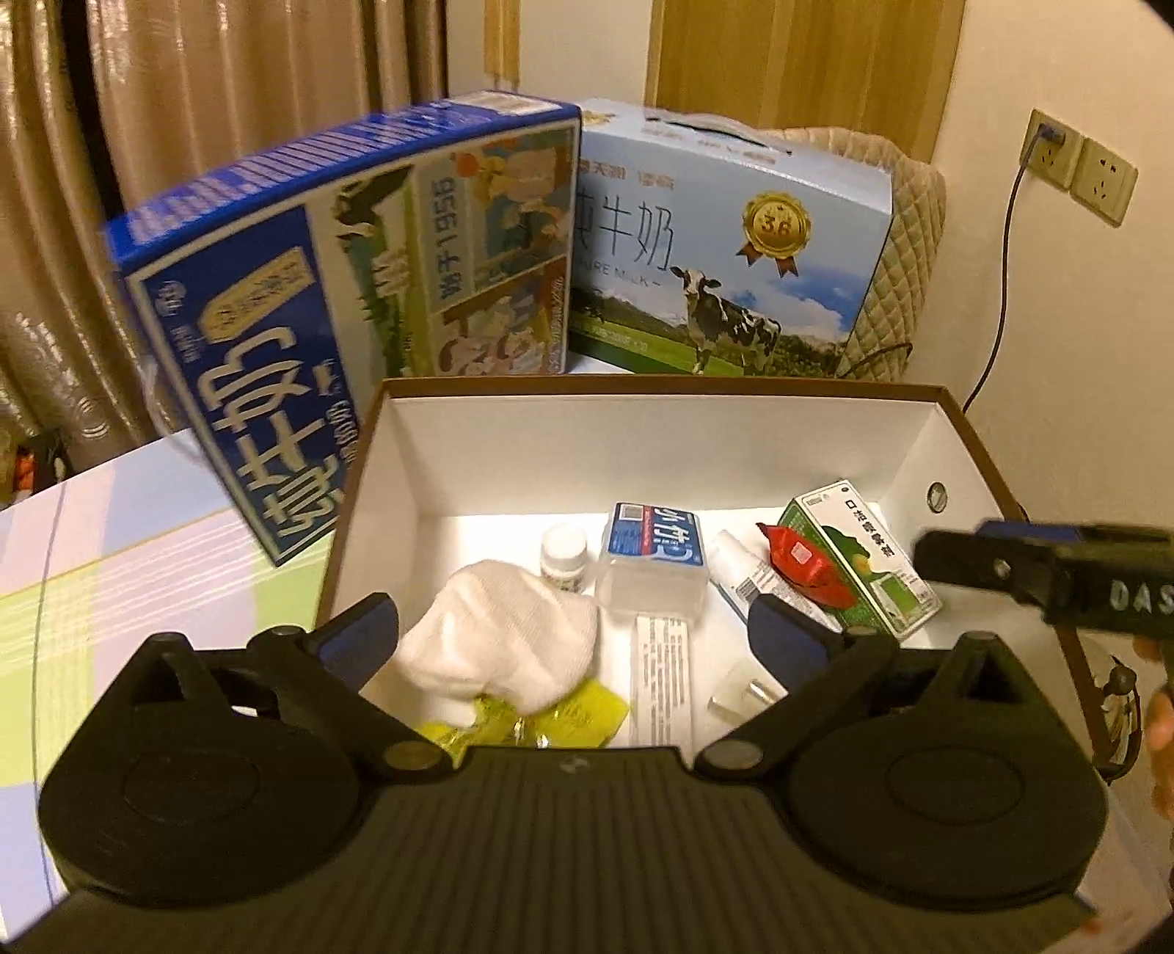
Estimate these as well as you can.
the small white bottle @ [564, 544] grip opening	2.6 cm
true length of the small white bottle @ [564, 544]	3.8 cm
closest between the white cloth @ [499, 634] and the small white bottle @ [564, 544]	the white cloth
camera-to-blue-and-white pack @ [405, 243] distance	26.3 cm
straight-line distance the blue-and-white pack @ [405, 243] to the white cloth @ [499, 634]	20.4 cm
